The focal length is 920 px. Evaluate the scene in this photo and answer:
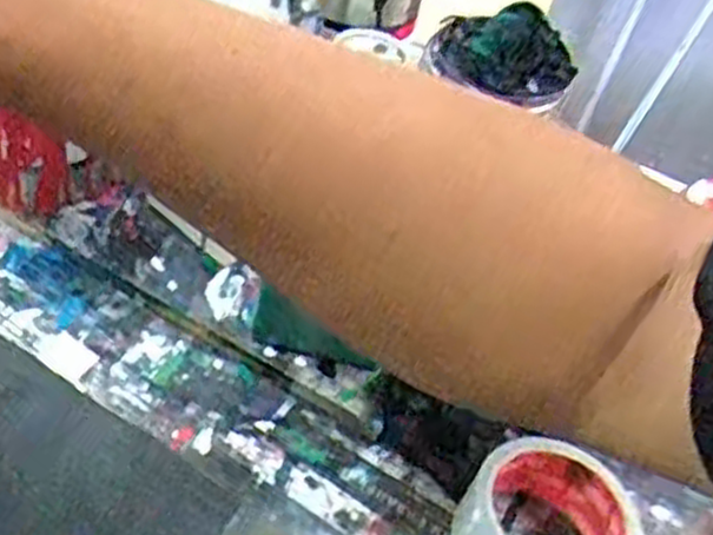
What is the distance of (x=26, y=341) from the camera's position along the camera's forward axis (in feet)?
1.93

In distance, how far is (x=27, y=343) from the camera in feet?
1.93

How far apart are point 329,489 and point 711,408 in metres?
0.32

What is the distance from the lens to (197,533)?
1.731 ft

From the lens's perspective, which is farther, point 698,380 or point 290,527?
point 290,527

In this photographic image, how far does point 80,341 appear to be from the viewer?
1.976ft

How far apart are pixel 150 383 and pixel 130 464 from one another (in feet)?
0.20

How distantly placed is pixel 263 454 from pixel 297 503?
0.04m

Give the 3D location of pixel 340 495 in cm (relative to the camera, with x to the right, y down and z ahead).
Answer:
(-1.1, 13.7, 56.3)

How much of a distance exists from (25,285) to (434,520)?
31.6cm

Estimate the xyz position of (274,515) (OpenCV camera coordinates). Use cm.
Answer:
(-5.0, 14.6, 54.5)

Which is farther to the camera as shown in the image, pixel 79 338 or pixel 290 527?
pixel 79 338

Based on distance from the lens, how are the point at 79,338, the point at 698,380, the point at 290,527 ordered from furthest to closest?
1. the point at 79,338
2. the point at 290,527
3. the point at 698,380

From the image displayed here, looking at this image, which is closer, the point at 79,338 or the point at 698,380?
the point at 698,380

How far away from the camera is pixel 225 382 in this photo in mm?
601

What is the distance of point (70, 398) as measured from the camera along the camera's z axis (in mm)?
572

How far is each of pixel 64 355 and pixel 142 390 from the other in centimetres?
5.8

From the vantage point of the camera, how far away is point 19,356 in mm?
581

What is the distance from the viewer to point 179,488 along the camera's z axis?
543 millimetres

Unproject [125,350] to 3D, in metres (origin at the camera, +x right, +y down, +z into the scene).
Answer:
(-0.155, 0.056, 0.603)

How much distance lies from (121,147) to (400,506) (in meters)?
0.39

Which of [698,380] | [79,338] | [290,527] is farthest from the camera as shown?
[79,338]

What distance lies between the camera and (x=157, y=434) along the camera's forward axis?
1.857ft
